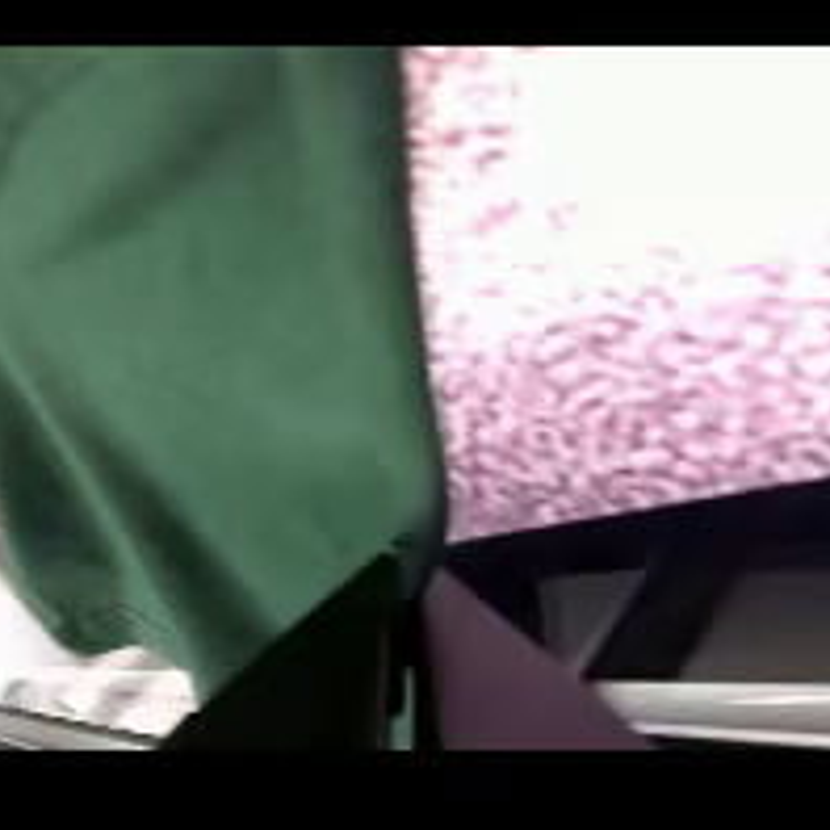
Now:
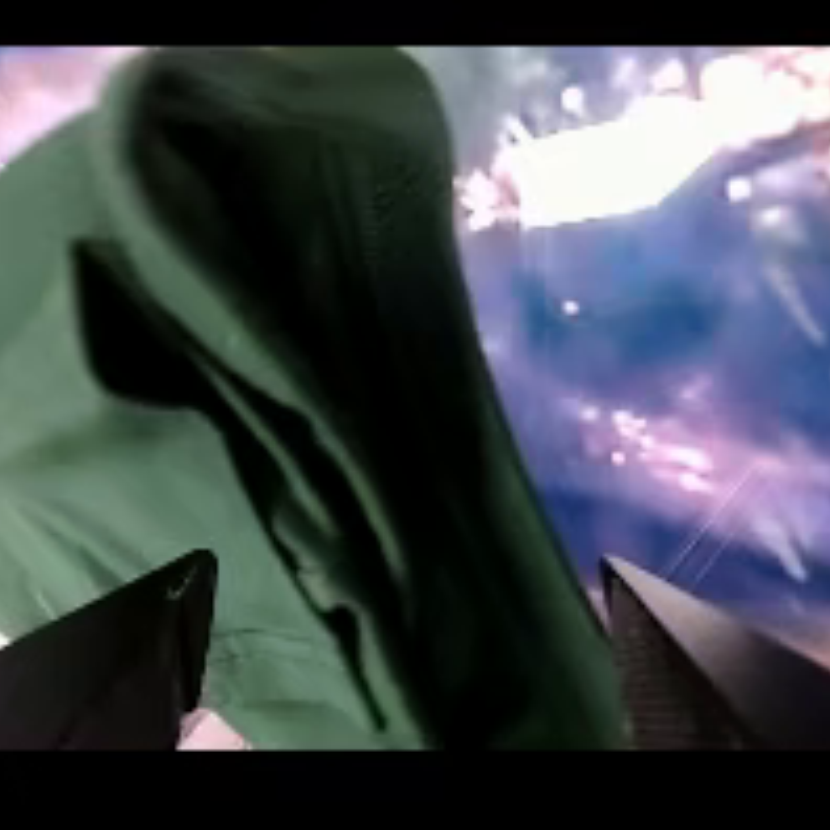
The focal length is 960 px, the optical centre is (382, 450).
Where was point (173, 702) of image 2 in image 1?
on the gripper
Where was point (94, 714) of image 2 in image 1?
on the gripper
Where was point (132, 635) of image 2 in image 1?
on the gripper
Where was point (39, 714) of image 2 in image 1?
on the gripper
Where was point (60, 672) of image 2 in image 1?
on the gripper
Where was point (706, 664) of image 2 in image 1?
on the gripper
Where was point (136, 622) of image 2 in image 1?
on the gripper
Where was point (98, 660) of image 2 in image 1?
on the gripper
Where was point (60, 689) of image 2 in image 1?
on the gripper
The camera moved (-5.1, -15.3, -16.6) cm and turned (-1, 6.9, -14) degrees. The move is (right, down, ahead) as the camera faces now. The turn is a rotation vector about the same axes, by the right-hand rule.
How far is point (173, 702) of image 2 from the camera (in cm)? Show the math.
Same point in image 1: it moves with the camera, so can't triangulate
Depth by eye ≈ 18.0 cm
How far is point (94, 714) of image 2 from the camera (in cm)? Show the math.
Same point in image 1: it moves with the camera, so can't triangulate
Depth by eye ≈ 14.3 cm
